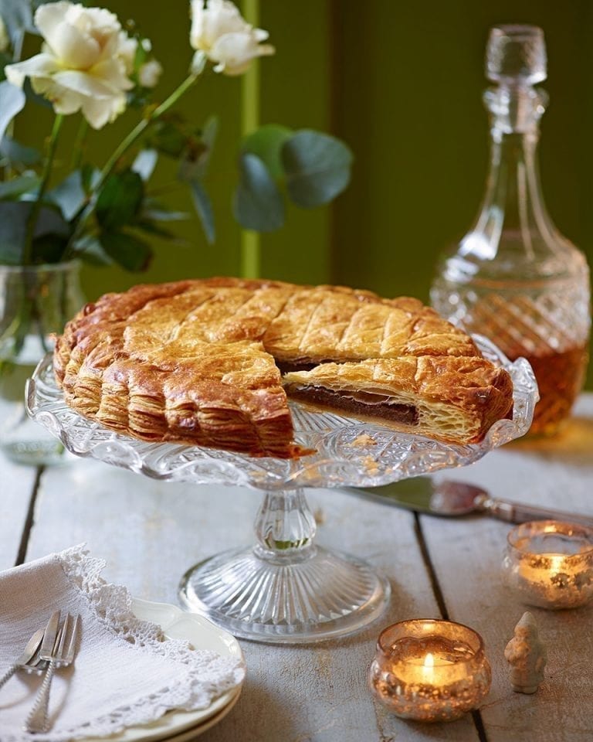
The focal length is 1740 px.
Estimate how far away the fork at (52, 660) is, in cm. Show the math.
Opposite edges: (72, 615), (27, 730)
Actual size ≈ 6.4 cm
Apparent size = √((72 - 27)² + (730 - 615)²) = 123 px
Depth = focal length × actual size / apparent size = 1740 × 6.4 / 123 = 90.5 cm
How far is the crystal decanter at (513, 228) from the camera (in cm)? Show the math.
Opposite edges: (531, 25), (531, 434)
Actual size ≈ 30.7 cm
Apparent size = 434 - 25 = 409 px
Depth = focal length × actual size / apparent size = 1740 × 30.7 / 409 = 130.6 cm
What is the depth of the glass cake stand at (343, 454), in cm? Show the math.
Opposite edges: (28, 415), (537, 393)
Actual size ≈ 29.5 cm
Apparent size = √((537 - 28)² + (415 - 393)²) = 509 px
Depth = focal length × actual size / apparent size = 1740 × 29.5 / 509 = 100.8 cm
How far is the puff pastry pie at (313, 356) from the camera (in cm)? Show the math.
Opposite edges: (54, 353), (513, 388)
Actual size ≈ 26.6 cm
Apparent size = √((513 - 54)² + (388 - 353)²) = 460 px
Depth = focal length × actual size / apparent size = 1740 × 26.6 / 460 = 100.6 cm
